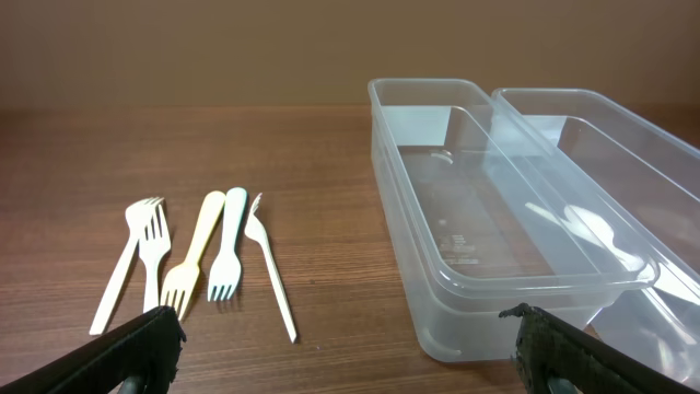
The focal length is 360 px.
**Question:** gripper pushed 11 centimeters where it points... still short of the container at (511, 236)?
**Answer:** yes

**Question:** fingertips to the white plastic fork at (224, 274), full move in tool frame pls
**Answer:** left 10.6 centimeters, down 11.7 centimeters, forward 16.9 centimeters

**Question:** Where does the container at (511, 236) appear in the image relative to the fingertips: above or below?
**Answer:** above

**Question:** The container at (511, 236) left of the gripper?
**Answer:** no

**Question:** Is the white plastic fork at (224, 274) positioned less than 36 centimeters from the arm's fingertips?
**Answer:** yes

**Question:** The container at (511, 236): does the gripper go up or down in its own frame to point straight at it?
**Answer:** down

